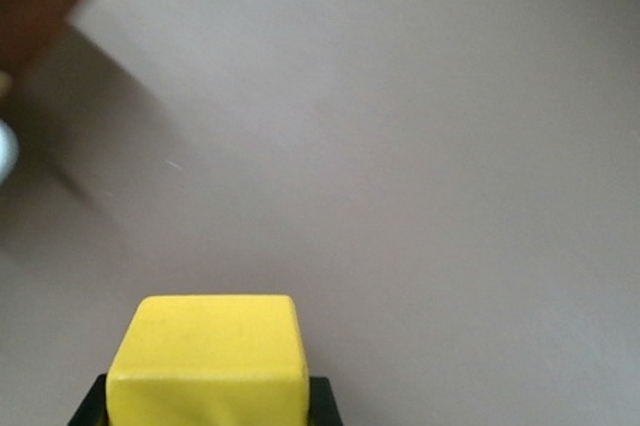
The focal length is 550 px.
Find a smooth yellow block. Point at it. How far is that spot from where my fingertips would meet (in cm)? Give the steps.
Where the fingertips would meet: pixel (217, 406), depth ≈ 16.4 cm
Smooth yellow block: pixel (207, 411), depth ≈ 13.1 cm
Ahead = object depth - fingertip depth = 13.1 - 16.4 = -3.3 cm
Right of the fingertips ≈ 0.0 cm
Down from the fingertips ≈ -1.1 cm
Total distance = sqrt(ahead^2 + right^2 + down^2) = sqrt((-3.3)^2 + 0.0^2 + (-1.1)^2) = 3.5 cm
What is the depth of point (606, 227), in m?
0.406
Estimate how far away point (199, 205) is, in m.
0.422
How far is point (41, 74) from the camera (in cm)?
42.3
